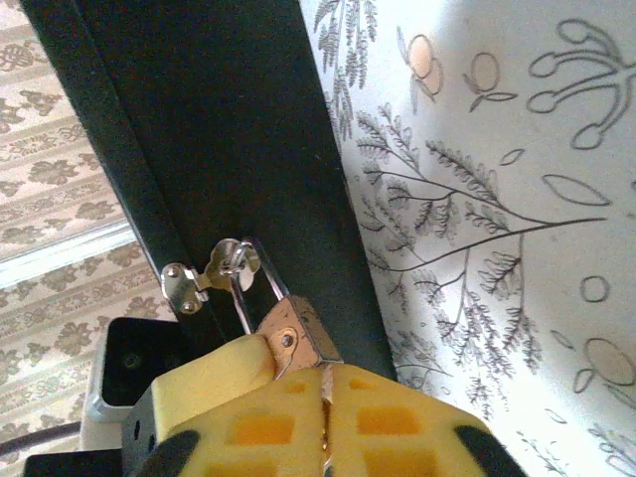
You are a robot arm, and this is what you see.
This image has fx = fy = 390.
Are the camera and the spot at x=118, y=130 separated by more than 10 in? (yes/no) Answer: No
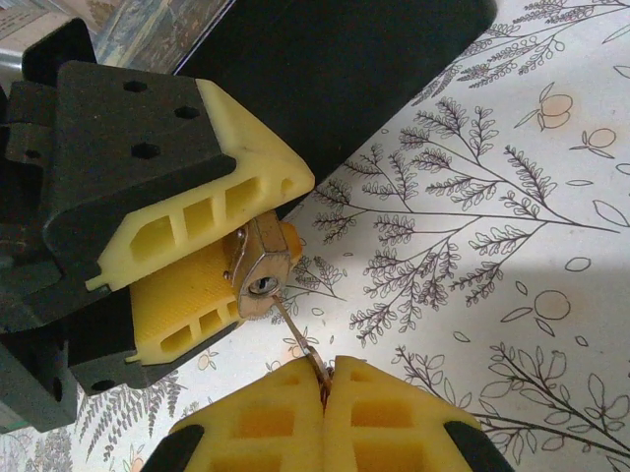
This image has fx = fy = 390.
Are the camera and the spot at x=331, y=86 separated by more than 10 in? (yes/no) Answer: No
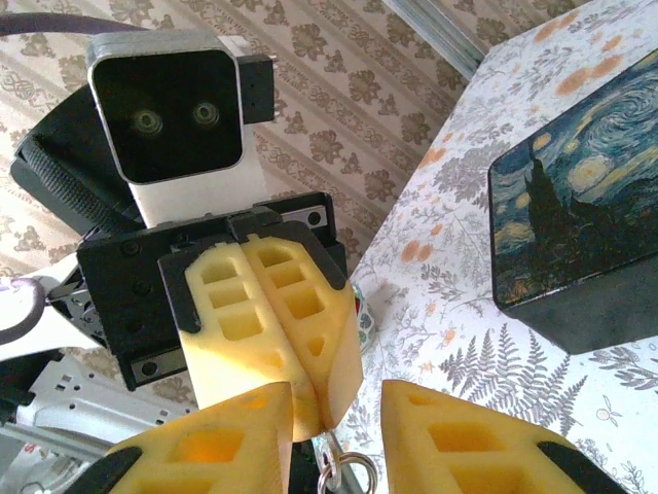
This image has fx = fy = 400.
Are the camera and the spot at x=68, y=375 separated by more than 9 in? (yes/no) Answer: Yes
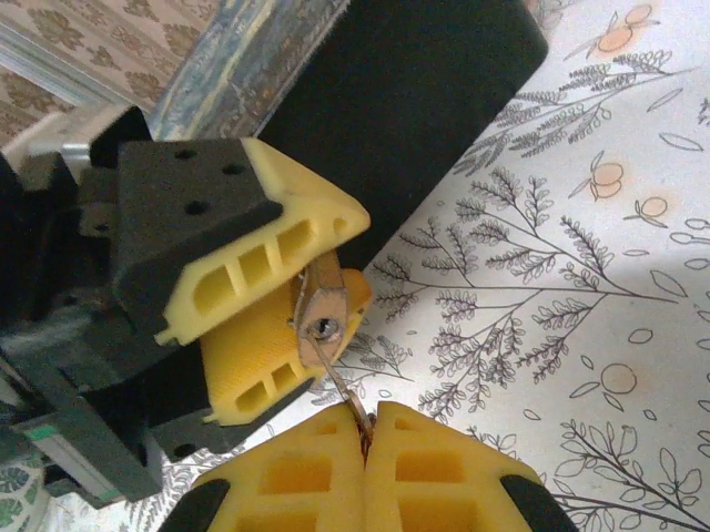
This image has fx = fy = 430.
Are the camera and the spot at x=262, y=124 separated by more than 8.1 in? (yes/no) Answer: No
